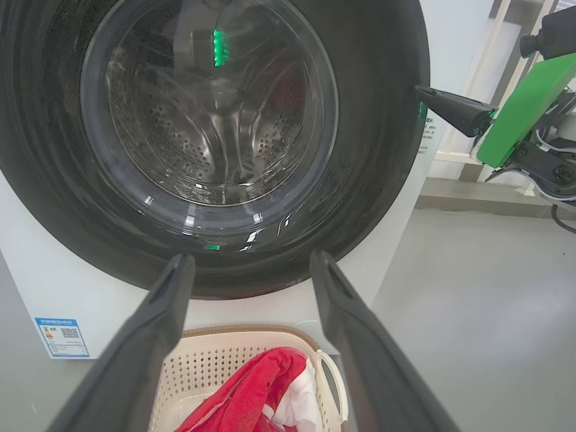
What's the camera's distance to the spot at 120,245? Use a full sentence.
The photo places the spot at 120,245 at a depth of 36.7 cm.
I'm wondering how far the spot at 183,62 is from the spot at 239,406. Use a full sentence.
In the real scene, the spot at 239,406 and the spot at 183,62 are separated by 45.1 cm, point to point.
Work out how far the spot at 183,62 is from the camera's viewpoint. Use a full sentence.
The camera sees the spot at 183,62 at a depth of 32.5 cm.
